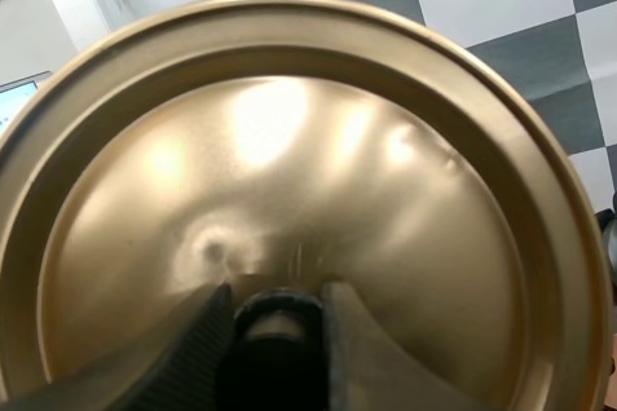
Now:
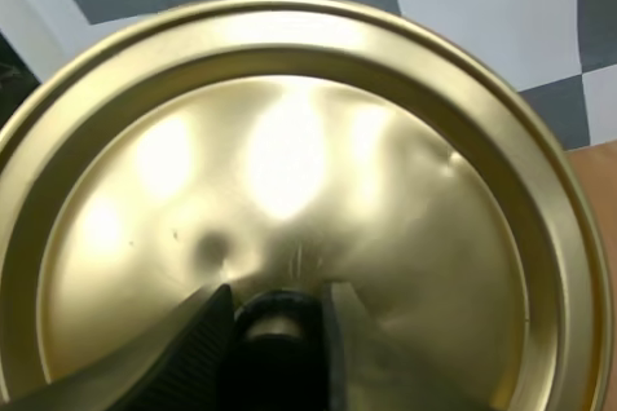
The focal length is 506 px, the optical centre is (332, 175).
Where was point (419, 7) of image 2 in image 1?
hidden
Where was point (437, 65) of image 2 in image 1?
moved
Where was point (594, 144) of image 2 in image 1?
out of view
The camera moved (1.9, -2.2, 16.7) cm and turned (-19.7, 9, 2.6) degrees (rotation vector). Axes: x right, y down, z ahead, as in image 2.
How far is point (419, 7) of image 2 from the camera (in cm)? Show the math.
In image 1: hidden, so can't triangulate
Estimated depth ≈ 46.4 cm
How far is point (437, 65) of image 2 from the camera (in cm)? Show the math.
In image 1: it moved, so can't triangulate
Estimated depth ≈ 13.6 cm
